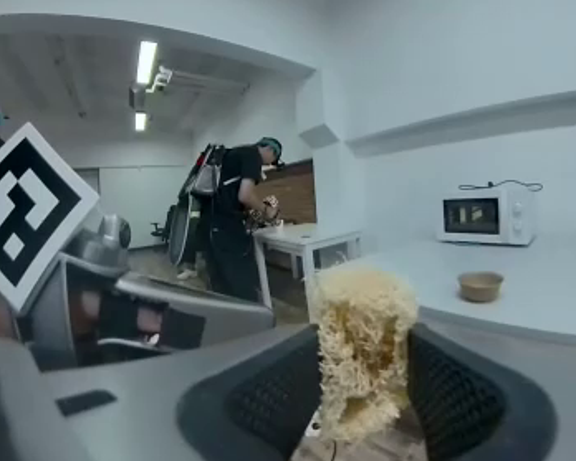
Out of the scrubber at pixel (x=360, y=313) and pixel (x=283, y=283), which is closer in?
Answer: the scrubber at pixel (x=360, y=313)
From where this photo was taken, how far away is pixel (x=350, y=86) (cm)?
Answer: approximately 186.8 centimeters
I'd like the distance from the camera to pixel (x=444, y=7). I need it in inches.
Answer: approximately 40.7 inches
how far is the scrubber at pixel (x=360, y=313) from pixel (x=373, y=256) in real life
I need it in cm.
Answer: approximately 98.2 centimeters
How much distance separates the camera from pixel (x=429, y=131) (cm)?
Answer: approximately 146.3 centimeters
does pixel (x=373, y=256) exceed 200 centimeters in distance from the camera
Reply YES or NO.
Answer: NO
